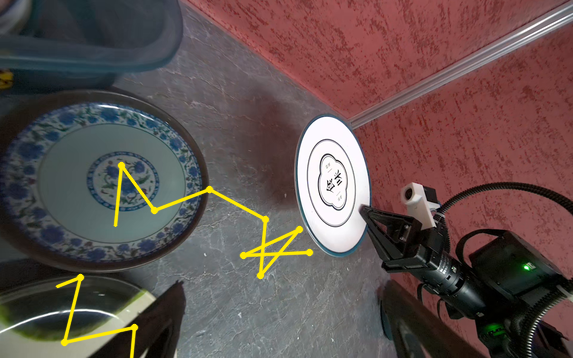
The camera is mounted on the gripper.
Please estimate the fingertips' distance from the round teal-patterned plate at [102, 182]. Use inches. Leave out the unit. 7.3
